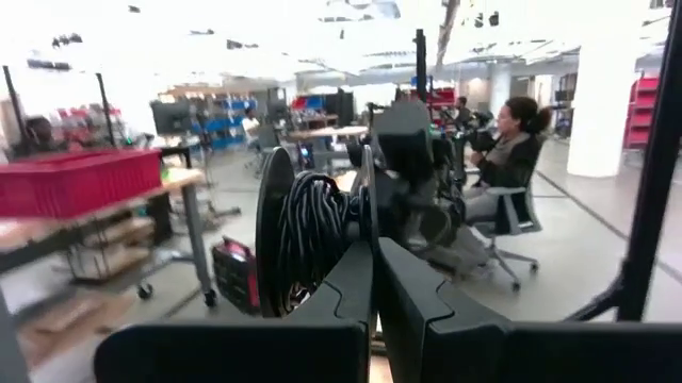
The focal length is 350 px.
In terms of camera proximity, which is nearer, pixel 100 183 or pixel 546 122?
pixel 100 183

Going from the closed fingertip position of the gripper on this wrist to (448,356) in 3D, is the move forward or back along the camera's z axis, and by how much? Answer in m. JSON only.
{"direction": "back", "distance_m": 0.057}

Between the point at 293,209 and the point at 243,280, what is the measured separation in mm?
2375

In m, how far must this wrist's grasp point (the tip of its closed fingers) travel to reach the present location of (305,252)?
0.022

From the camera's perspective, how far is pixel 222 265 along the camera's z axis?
8.172ft

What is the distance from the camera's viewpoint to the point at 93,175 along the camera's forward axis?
4.385 feet

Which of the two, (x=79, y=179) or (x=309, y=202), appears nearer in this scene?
(x=309, y=202)

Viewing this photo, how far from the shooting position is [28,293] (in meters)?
1.874

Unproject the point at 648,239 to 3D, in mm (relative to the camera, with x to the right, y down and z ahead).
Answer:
(558, 84, 624)

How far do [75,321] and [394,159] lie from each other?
1.943 metres

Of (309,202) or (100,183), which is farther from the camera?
(100,183)

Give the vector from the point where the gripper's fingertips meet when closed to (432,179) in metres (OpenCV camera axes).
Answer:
(0.084, -0.035, 0.254)

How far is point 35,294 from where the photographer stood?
1.860m

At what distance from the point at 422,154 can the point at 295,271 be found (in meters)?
0.255

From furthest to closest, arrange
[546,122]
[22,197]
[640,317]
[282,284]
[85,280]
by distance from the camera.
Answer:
[546,122]
[85,280]
[22,197]
[640,317]
[282,284]

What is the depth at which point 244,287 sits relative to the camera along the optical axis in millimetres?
2335

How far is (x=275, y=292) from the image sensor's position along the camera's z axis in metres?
0.112

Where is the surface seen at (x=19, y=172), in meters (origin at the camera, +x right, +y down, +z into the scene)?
(-1.159, -0.076, 1.223)

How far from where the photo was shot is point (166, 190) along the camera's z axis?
71.94 inches

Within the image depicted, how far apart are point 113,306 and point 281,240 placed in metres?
2.090

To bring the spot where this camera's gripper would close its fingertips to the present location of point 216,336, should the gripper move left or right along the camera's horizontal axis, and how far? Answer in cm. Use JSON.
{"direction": "left", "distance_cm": 2.3}

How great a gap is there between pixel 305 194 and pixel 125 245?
259.8 cm

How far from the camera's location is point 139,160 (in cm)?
156.7

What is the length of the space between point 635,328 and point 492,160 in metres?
2.758

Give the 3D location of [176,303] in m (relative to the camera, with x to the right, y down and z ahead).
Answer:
(-1.238, 0.814, 2.545)

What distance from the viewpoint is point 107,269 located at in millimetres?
2084

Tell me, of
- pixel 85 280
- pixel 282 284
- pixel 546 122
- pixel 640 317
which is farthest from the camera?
pixel 546 122
